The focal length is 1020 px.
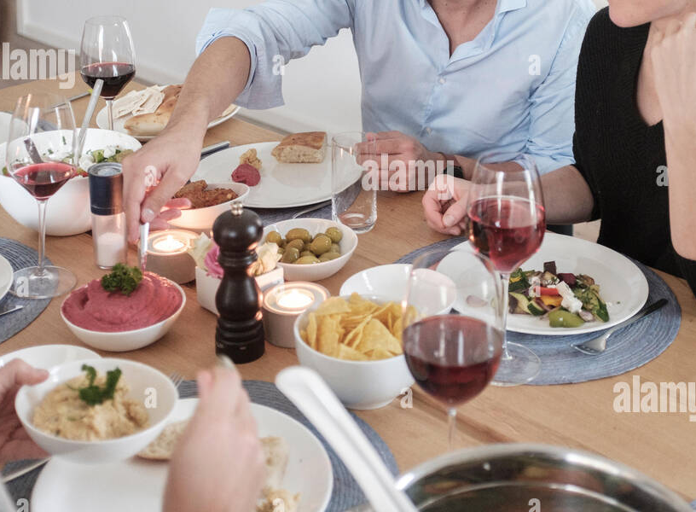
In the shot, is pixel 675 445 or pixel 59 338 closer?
pixel 675 445

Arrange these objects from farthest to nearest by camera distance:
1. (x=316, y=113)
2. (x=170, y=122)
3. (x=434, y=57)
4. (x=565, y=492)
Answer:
(x=316, y=113) → (x=434, y=57) → (x=170, y=122) → (x=565, y=492)

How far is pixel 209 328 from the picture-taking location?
1.32 metres

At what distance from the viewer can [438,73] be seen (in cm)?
216

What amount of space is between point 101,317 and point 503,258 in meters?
0.50

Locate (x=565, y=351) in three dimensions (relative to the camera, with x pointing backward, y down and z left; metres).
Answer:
(-1.24, 0.12, -0.27)

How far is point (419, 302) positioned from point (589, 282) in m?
0.52

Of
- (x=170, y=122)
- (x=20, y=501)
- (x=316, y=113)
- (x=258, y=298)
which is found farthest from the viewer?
(x=316, y=113)

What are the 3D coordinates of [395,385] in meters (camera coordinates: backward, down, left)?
(-1.10, 0.14, -0.05)

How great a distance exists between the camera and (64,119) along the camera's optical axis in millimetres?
1506

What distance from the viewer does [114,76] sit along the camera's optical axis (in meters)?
1.74

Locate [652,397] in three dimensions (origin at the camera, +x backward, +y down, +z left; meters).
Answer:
(-1.14, 0.16, -0.34)

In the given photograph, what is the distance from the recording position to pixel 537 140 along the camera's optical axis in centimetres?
209

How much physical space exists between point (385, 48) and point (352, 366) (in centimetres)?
126

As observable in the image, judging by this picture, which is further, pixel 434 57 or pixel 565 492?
pixel 434 57

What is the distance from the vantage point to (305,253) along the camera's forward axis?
4.69ft

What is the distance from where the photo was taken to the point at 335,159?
1555 millimetres

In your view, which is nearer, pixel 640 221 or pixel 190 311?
pixel 190 311

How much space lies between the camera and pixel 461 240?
153cm

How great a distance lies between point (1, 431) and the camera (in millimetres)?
1065

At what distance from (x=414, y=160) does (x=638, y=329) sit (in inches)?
24.8

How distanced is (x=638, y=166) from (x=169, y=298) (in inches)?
31.7

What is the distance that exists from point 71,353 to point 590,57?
3.52 feet
